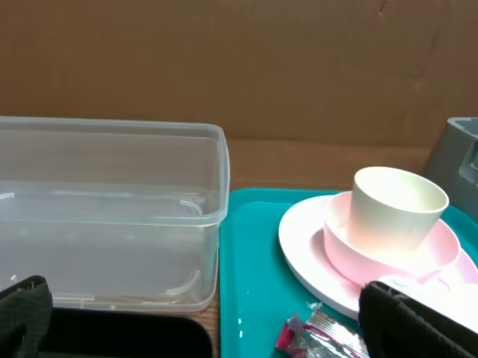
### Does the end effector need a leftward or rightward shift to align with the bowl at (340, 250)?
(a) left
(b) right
b

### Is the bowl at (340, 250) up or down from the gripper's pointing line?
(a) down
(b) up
a

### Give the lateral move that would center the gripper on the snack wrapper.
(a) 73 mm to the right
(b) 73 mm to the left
a

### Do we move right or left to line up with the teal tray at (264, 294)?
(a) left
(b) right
b

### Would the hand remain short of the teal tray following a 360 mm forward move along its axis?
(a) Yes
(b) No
b

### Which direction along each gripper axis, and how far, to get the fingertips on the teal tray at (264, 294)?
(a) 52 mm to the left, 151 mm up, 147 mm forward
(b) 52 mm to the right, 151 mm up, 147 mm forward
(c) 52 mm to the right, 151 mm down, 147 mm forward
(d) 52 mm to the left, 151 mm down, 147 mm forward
c

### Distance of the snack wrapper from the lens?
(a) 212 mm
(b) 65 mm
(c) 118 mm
a

